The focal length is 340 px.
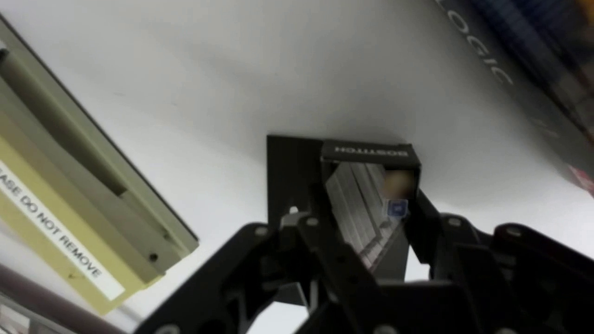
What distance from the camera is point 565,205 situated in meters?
0.161

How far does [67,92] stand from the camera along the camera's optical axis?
0.674 ft

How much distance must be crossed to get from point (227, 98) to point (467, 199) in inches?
5.31

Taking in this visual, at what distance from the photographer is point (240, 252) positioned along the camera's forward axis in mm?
107

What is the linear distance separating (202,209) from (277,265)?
0.109 meters

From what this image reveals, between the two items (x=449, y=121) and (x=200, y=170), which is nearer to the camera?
(x=449, y=121)

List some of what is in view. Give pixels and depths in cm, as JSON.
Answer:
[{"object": "black box", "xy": [371, 154], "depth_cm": 15.3}]

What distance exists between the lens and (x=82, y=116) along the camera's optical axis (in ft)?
0.663

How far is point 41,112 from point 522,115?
24.9cm

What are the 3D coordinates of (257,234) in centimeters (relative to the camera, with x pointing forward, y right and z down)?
(11.6, -1.4, 2.3)

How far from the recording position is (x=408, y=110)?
0.163m

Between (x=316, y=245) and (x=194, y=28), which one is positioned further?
(x=194, y=28)

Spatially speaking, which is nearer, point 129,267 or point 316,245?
point 316,245

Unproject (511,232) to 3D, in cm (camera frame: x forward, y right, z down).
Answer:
(11.8, 7.3, 2.2)

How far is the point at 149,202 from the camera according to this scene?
0.679 ft

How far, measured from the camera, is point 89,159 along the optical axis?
197 millimetres

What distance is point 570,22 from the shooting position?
0.332 ft

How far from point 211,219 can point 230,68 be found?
9.4 centimetres
